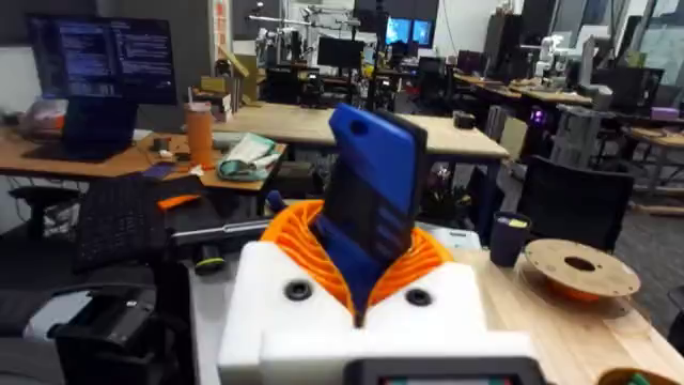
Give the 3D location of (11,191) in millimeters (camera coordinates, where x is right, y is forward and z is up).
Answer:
(-1316, 1531, -21)

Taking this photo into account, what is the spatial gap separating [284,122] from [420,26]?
4.369 m

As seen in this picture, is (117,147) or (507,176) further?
(507,176)

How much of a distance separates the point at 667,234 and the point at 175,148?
12.140 feet

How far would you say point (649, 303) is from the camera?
2.235m

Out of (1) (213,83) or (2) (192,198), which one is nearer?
(2) (192,198)

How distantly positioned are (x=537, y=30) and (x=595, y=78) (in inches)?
77.43

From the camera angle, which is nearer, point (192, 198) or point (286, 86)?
point (192, 198)

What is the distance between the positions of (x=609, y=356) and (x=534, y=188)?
137.2 centimetres

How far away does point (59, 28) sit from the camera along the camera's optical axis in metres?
1.739

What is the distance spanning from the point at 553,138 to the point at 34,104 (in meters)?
4.181

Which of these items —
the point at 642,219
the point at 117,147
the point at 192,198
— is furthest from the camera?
the point at 642,219

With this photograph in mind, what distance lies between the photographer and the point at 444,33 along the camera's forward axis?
617.2 centimetres

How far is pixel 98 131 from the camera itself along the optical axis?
1.767m

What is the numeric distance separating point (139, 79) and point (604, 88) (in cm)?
384.4

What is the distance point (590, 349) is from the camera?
627 millimetres

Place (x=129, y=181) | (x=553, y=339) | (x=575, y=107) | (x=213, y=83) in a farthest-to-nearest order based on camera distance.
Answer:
(x=575, y=107) → (x=213, y=83) → (x=129, y=181) → (x=553, y=339)

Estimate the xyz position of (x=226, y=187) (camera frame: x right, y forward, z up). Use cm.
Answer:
(-44.4, 143.7, -0.4)

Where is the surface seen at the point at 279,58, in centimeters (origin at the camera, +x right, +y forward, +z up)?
(-77.7, 451.0, 148.3)

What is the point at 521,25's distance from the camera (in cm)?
568.2

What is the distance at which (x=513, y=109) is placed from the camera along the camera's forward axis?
490.6cm

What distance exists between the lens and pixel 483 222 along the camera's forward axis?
2.379 metres

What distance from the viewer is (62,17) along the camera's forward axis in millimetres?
1725
